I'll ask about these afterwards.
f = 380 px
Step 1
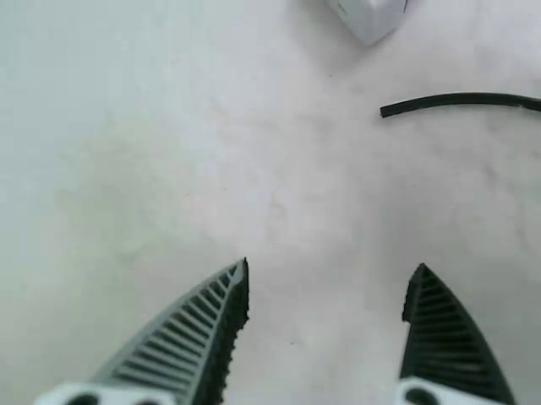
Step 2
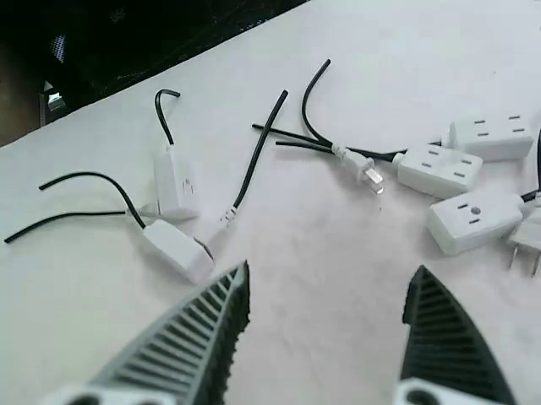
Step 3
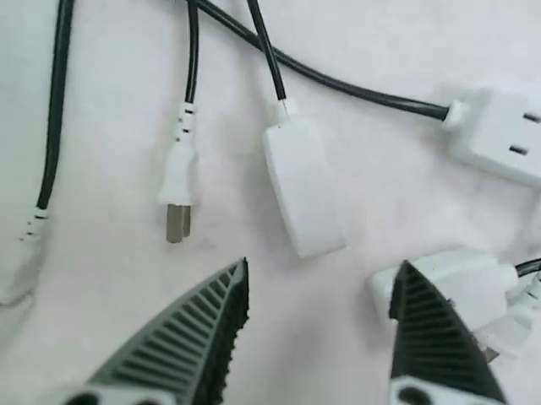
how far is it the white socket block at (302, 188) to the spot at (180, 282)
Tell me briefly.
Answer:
7.2 centimeters
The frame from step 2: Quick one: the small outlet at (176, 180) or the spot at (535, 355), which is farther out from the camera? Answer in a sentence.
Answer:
The small outlet at (176, 180) is the more distant one.
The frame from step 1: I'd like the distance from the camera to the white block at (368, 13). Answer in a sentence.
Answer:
The white block at (368, 13) sits about 15.2 centimeters away.
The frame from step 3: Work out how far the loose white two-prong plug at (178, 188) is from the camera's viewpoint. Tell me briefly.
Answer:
Depth: 15.5 centimeters.
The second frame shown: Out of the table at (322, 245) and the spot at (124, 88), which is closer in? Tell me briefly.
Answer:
The table at (322, 245), it seems.
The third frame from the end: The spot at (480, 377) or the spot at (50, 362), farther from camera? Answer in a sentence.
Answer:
The spot at (50, 362) lies farther out.
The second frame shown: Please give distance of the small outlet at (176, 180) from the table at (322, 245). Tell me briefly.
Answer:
Straight line: 11.9 centimeters.
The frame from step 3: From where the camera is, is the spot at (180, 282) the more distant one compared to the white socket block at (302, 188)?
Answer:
Yes.
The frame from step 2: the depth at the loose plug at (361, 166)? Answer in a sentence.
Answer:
The loose plug at (361, 166) sits about 26.9 centimeters away.
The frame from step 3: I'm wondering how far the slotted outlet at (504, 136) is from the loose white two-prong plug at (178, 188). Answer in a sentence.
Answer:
My estimate is 12.4 centimeters.
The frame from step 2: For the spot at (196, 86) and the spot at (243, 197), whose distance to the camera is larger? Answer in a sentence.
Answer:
The more distant is the spot at (196, 86).
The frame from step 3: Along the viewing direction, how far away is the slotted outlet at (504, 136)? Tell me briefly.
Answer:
Maybe 13.7 centimeters.
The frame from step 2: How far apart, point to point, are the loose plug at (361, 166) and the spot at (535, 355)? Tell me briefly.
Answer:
About 14.7 centimeters, straight-line.
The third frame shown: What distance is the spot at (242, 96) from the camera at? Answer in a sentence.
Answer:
The spot at (242, 96) sits about 15.3 centimeters away.
